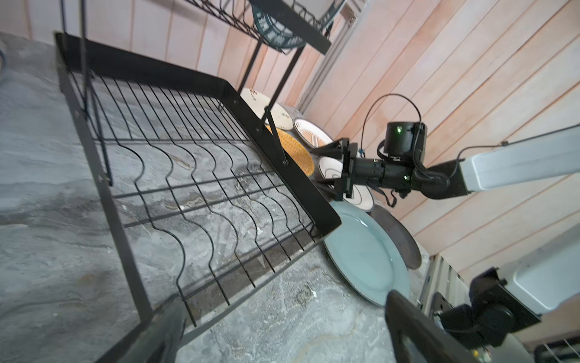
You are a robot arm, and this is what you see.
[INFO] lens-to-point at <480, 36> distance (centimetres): 55.7
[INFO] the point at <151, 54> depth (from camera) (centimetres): 47.4
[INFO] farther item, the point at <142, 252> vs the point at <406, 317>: point at <142, 252>
